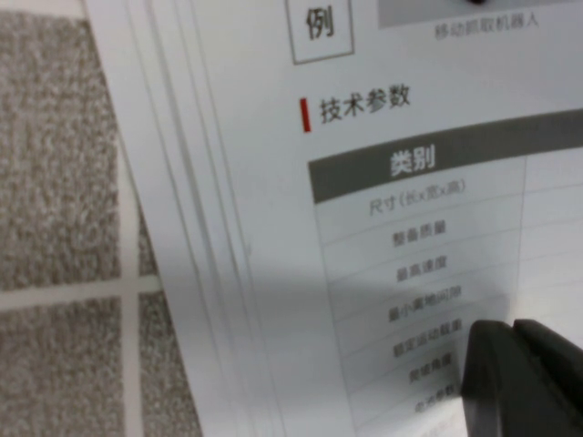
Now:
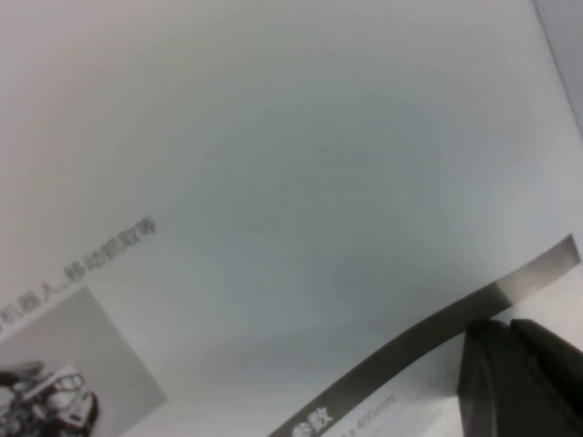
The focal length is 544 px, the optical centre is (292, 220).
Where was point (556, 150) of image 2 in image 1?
out of view
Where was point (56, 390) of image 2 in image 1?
out of view
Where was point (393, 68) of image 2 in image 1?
out of view
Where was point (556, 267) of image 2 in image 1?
out of view
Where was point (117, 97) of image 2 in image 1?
out of view
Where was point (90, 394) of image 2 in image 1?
out of view
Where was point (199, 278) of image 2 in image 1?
out of view
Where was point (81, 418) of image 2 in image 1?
out of view
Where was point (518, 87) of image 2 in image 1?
out of view
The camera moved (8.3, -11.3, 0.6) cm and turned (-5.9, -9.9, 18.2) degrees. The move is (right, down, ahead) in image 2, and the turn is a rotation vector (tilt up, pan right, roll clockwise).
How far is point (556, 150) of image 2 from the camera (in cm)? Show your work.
Match in image 1: out of view, so can't triangulate
Depth by eye ≈ 11.4 cm
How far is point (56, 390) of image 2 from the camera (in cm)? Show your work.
Match in image 1: out of view, so can't triangulate
Depth by eye ≈ 9.0 cm
